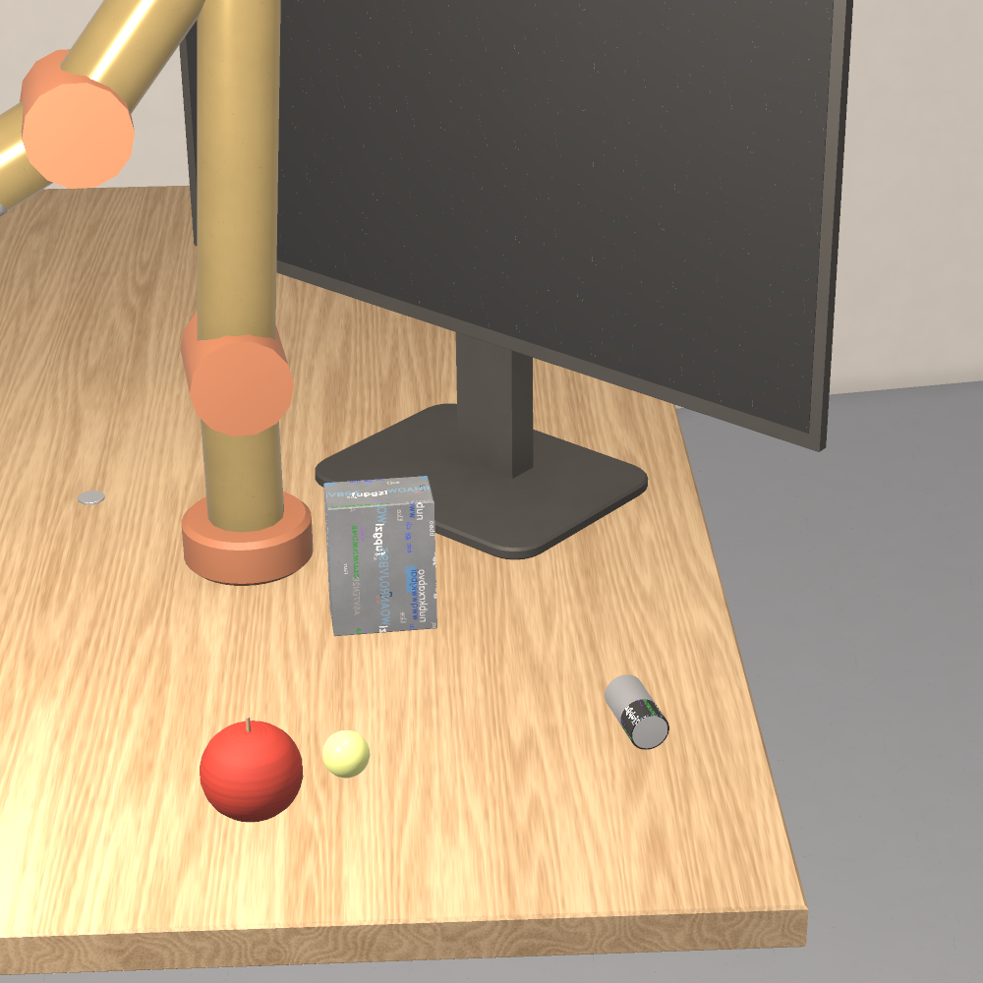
- sensor-to-box at (380, 555) distance: 157 centimetres
- the spot at (382, 511) camera distance: 155 centimetres
- depth at the spot at (195, 805): 142 centimetres
- excess range of the coin at (90, 497) relative to the battery at (636, 712): 32 centimetres
- estimated depth of the monitor at (566, 221): 163 centimetres
- the coin at (90, 497)–the monitor at (566, 221) distance: 43 centimetres
- viewer distance to the spot at (651, 589): 165 centimetres
